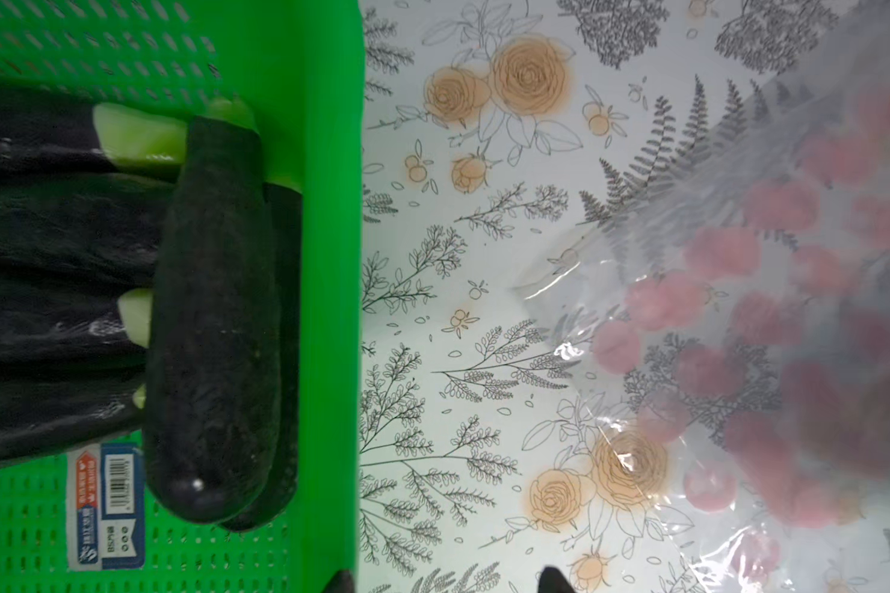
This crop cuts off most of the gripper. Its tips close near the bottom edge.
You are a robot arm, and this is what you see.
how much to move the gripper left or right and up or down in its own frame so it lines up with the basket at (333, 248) Left by 1.1 inches / up by 2.5 inches
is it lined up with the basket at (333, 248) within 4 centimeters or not Nope
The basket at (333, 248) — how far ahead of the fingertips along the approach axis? 1.8 inches
